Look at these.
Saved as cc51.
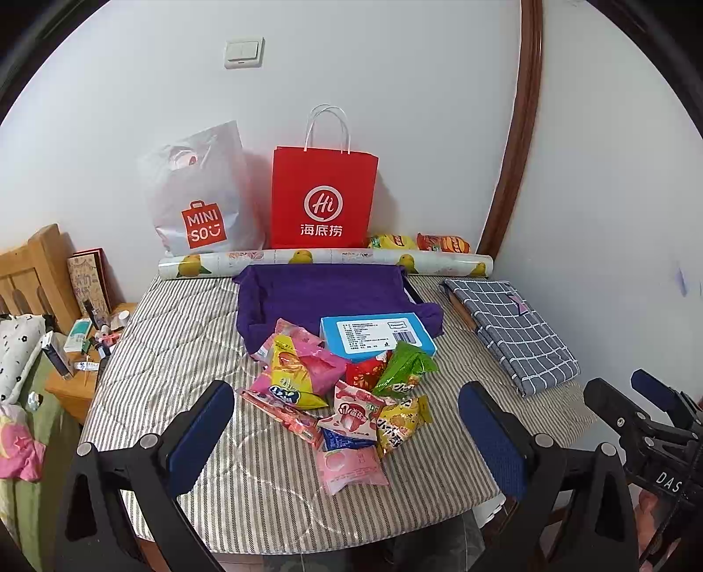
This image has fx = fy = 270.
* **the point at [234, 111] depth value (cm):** 46.9
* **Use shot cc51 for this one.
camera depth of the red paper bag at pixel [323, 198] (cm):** 55.3
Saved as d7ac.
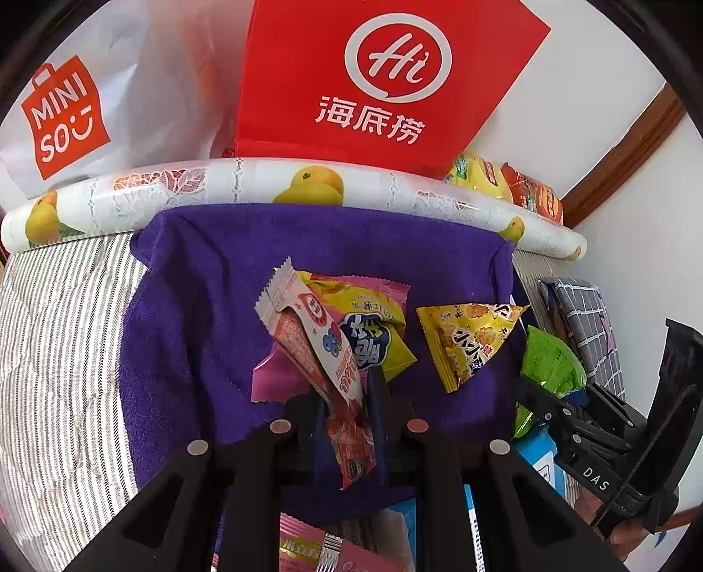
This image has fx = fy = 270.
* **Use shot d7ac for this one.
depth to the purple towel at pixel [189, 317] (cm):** 14.7
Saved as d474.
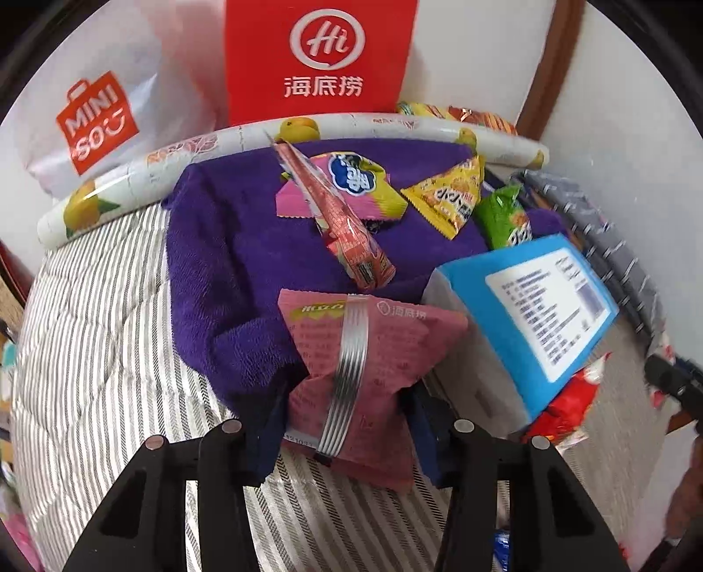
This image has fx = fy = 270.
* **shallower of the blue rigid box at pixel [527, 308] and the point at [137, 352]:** blue rigid box at pixel [527, 308]
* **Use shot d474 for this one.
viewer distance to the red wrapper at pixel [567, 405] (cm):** 9.2
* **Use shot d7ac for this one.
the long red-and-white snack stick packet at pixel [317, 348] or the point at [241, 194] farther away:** point at [241, 194]
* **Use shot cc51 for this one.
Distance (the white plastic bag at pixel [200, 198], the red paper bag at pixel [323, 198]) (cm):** 26.3
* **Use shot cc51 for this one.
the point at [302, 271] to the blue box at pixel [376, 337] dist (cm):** 26.2
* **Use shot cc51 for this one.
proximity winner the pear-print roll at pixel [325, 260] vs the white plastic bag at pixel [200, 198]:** white plastic bag
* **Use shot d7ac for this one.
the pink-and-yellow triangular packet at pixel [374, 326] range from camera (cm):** 13.8
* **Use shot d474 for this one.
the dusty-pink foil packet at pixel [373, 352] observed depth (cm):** 9.6
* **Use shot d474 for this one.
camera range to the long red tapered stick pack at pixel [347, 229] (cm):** 15.0
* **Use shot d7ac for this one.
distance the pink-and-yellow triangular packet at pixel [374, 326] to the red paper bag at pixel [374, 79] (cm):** 18.5
